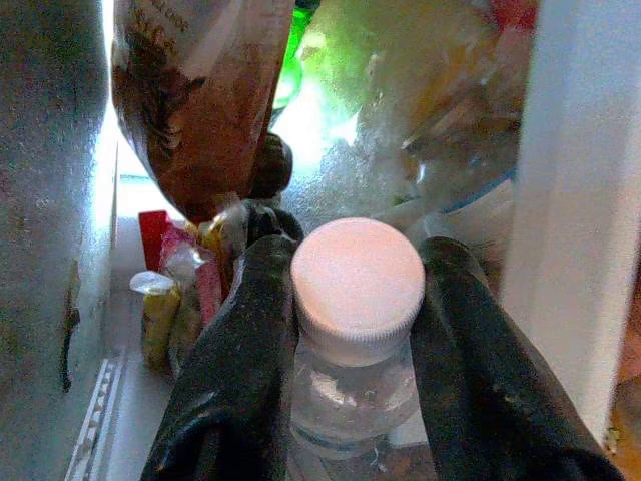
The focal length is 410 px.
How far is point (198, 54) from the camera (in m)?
0.259
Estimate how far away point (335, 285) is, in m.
0.084
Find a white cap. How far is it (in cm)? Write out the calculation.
Pixel: (357, 271)
Opposite edges: (349, 219), (372, 363)
Size in pixels = sqrt((372 - 349)**2 + (363 - 219)**2) = 146 px
True size ~ 3.2 cm
Distance = focal length * true size / size in pixels = 410 * 3.2 / 146 = 9.0 cm
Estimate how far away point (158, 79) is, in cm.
27.2
